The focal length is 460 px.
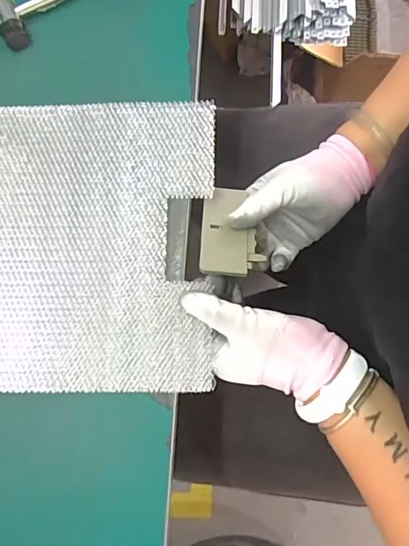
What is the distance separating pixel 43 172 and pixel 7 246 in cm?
7.1

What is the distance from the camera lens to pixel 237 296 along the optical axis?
43.7 centimetres

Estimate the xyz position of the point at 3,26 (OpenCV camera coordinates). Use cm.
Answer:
(-18.9, -23.2, 41.0)

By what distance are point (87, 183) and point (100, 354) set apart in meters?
0.148

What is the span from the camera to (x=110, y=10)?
0.438 metres

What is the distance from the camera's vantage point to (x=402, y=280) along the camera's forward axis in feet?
0.921

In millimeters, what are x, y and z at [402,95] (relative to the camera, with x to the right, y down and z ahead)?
(174, -155, 379)

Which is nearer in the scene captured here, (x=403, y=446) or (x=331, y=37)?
(x=403, y=446)

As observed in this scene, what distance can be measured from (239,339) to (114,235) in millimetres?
139

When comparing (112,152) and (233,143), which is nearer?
(112,152)

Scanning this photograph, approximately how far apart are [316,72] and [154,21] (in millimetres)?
774

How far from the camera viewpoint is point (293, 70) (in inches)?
43.54

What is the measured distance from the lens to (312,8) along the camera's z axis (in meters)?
0.585

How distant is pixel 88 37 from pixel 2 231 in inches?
8.60

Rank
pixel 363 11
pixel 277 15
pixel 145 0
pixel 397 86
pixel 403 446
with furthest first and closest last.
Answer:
pixel 277 15 > pixel 363 11 > pixel 145 0 > pixel 397 86 > pixel 403 446

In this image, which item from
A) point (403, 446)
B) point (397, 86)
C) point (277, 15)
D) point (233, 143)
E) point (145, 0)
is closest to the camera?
point (403, 446)

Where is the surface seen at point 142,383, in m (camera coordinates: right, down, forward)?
(-0.050, 0.087, 0.389)

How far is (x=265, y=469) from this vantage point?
1.750 ft

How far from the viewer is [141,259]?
0.399 m

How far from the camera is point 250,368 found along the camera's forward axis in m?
0.385

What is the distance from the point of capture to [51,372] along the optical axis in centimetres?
38.5

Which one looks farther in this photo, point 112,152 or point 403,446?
point 112,152

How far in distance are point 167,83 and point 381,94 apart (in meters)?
0.234
